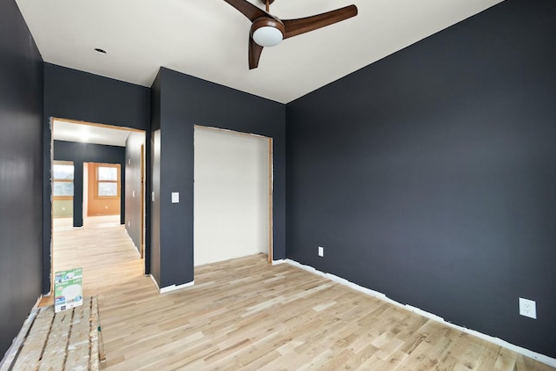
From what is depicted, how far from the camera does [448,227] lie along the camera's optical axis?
7.32 feet

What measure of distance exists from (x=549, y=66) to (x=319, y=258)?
2.94 metres

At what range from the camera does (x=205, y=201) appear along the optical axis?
3975 millimetres

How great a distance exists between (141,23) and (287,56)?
4.67ft

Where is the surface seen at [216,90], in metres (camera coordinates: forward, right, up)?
(3.37, -0.85, 1.32)

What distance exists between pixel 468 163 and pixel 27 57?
4041 millimetres

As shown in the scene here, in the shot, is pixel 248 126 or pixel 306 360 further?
pixel 248 126

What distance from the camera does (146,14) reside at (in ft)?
6.72

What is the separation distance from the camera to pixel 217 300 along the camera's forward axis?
271cm

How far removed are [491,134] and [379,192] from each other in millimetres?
1102

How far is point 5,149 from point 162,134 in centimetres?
137

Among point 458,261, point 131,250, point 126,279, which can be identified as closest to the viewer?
point 458,261

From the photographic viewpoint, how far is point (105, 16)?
2.07m

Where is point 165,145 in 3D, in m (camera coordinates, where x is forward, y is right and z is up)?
(2.96, -1.37, 0.49)

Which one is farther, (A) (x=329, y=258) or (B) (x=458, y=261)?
(A) (x=329, y=258)

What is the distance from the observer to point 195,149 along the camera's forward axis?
387cm

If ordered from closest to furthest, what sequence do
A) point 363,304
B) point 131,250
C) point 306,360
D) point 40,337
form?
point 40,337 → point 306,360 → point 363,304 → point 131,250

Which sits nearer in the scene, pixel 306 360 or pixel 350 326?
pixel 306 360

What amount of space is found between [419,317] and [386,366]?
864 mm

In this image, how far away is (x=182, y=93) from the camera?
307 cm

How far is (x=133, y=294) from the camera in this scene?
2832mm

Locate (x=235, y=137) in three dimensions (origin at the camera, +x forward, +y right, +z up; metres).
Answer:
(4.33, -0.75, 0.86)

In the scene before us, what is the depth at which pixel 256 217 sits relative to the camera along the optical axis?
458 cm
